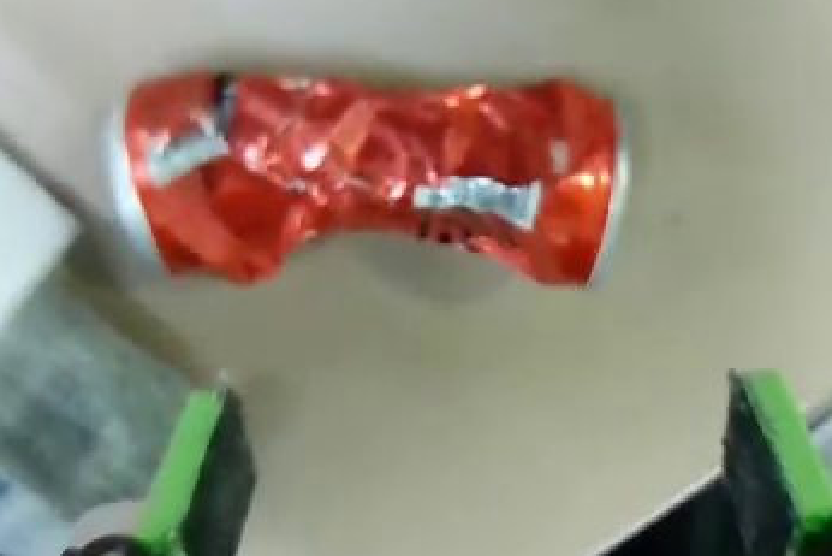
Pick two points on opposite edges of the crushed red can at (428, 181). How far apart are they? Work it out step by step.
Physical span: about 12.2 cm
Endpoints: (110, 175), (625, 186)
Span in the image = sqrt((625 - 110)^2 + (186 - 175)^2) = 515 px
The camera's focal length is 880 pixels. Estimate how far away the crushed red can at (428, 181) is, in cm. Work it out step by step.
Distance = focal length * physical span / span in the image = 880 * 12.2 / 515 = 20.8 cm
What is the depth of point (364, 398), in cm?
27.8
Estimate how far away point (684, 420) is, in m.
0.287
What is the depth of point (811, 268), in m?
0.270
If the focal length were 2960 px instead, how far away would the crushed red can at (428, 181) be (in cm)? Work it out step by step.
Distance = focal length * physical span / span in the image = 2960 * 12.2 / 515 = 70.1 cm
